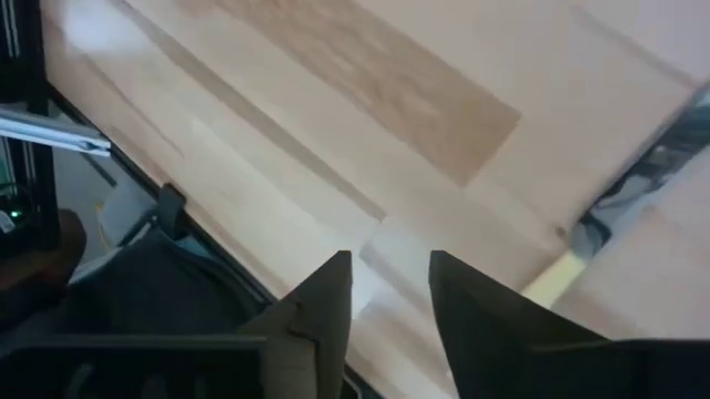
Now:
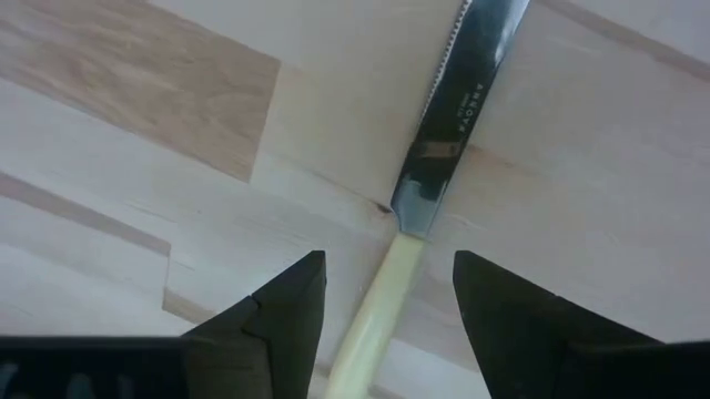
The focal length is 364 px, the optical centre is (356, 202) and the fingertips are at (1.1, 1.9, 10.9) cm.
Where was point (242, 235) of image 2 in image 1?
[443, 222]
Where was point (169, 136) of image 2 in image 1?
[418, 142]
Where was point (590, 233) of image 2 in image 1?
out of view
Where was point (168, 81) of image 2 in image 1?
[435, 109]
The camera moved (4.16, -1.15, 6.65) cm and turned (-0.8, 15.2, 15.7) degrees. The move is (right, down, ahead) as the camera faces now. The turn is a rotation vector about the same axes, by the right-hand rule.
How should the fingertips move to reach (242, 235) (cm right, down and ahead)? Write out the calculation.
Match in image 1: (443, 222)
Lens distortion: small
Without the rotation = (443, 222) rotated by (0.8, -15.2, -15.7) degrees = (347, 206)
Disparity in x = 347 - 242 = 105 px
Pixels from centre = 347 - 356 = -9 px
Depth = (focal length * move right - pixels from centre * move ahead) / disparity = (364 * 4.16 - (-9) * 6.65) / 105 = (1514.24 - (-59.85)) / 105 = 1574.09 / 105 = 15.0 cm
Right of the camera = (x - centre x) * depth / focal length = (242 - 356) * 15.0 / 364 = -4.7 cm
Down from the camera = (y - centre y) * depth / focal length = (235 - 202) * 15.0 / 364 = 1.4 cm
Offset = (right, down, depth) - fingertips = (-4.7, 1.4, 15.0) - (1.1, 1.9, 10.9) = (-5.8, -0.5, 4.1) cm
If I closed now, would that point be between the fingertips? no
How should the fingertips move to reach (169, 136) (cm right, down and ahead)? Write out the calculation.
Match in image 1: (418, 142)
Lens distortion: small
Without the rotation = (418, 142) rotated by (0.8, -15.2, -15.7) degrees = (303, 136)
Disparity in x = 303 - 169 = 134 px
Pixels from centre = 303 - 356 = -53 px
Depth = (focal length * move right - pixels from centre * move ahead) / disparity = (364 * 4.16 - (-53) * 6.65) / 134 = (1514.24 - (-352.45)) / 134 = 1866.69 / 134 = 13.9 cm
Right of the camera = (x - centre x) * depth / focal length = (169 - 356) * 13.9 / 364 = -7.1 cm
Down from the camera = (y - centre y) * depth / focal length = (136 - 202) * 13.9 / 364 = -2.5 cm
Offset = (right, down, depth) - fingertips = (-7.1, -2.5, 13.9) - (1.1, 1.9, 10.9) = (-8.2, -4.4, 3.0) cm
If I closed now, would that point be between the fingertips? no
